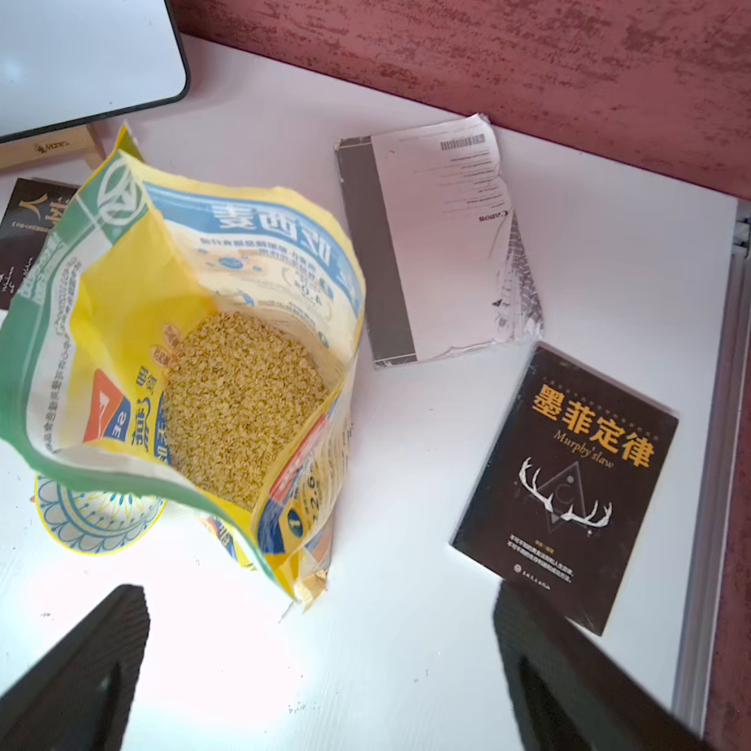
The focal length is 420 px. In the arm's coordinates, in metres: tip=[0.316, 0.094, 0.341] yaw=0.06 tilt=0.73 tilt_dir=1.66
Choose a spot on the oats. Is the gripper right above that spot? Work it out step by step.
Oats: at (243, 402)
Spot straight below the gripper: (327, 519)
Offset right in the image ≈ -0.067 m
Offset up in the image ≈ 0.088 m
Image right, in the arm's axes = (cos(yaw), sin(yaw)) = (cos(0.06), sin(0.06)) = (0.998, 0.060)
Image up, in the arm's axes = (-sin(yaw), cos(yaw)) = (-0.060, 0.998)
Move = offset right × image right + offset up × image up = -0.067 × (0.998, 0.060) + 0.088 × (-0.060, 0.998) = (-0.072, 0.084) m
Goal = tip + move = (0.316, 0.094) + (-0.072, 0.084) = (0.244, 0.178) m
Distance to move = √((-0.072)² + 0.084²) = 0.111 m
Lined up (within 0.02 m)? 0.111 ≥ 0.02, so no
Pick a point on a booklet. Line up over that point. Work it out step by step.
Booklet: at (432, 240)
Spot straight below the gripper: (327, 519)
Offset right in the image ≈ 0.114 m
Offset up in the image ≈ 0.274 m
Image right, in the arm's axes = (cos(yaw), sin(yaw)) = (cos(0.06), sin(0.06)) = (0.998, 0.060)
Image up, in the arm's axes = (-sin(yaw), cos(yaw)) = (-0.060, 0.998)
Move = offset right × image right + offset up × image up = 0.114 × (0.998, 0.060) + 0.274 × (-0.060, 0.998) = (0.097, 0.280) m
Goal = tip + move = (0.316, 0.094) + (0.097, 0.280) = (0.413, 0.374) m
Distance to move = √(0.097² + 0.280²) = 0.296 m
Lined up before moving (within 0.02 m)? 0.296 ≥ 0.02, so no
